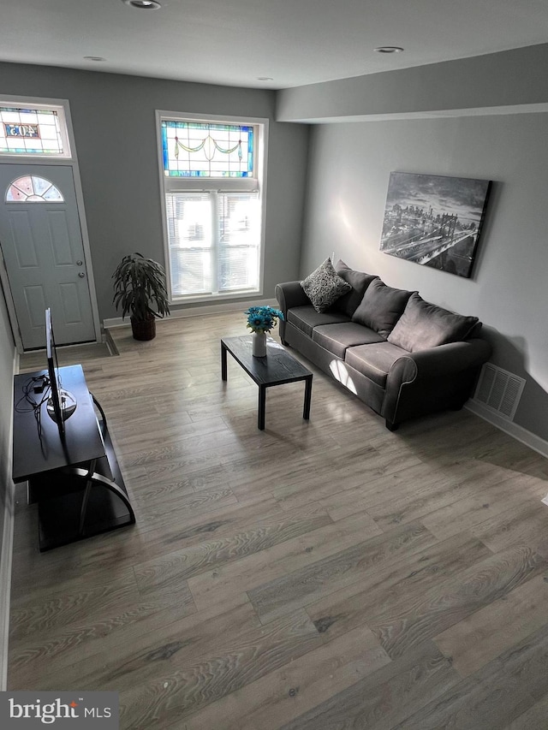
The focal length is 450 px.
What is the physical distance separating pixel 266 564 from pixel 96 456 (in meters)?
1.10

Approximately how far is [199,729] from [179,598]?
600 millimetres

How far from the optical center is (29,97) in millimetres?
4160

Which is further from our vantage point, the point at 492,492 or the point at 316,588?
the point at 492,492

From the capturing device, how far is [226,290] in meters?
6.07

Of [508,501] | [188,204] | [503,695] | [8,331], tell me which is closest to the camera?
[503,695]

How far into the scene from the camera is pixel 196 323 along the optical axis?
5680 mm

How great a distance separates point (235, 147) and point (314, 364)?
291 centimetres

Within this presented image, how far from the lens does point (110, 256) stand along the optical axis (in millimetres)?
5051

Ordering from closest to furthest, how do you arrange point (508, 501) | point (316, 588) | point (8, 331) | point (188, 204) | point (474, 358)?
1. point (316, 588)
2. point (508, 501)
3. point (474, 358)
4. point (8, 331)
5. point (188, 204)

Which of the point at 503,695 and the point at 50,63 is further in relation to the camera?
the point at 50,63

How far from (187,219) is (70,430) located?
3.55 m

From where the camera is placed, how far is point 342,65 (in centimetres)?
338

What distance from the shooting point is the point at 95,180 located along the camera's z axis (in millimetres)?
4707

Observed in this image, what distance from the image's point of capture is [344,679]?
196 cm

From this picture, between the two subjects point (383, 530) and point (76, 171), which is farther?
point (76, 171)

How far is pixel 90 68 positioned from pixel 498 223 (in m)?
3.94

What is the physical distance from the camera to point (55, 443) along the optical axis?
2.46 m

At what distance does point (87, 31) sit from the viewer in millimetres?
2670

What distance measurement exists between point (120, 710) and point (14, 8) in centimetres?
327

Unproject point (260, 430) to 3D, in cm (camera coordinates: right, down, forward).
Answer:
(-11, 53, 363)

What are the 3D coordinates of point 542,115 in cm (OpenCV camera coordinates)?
(188, -175, 313)

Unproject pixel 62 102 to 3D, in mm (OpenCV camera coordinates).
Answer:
(-2031, -2530, 4301)
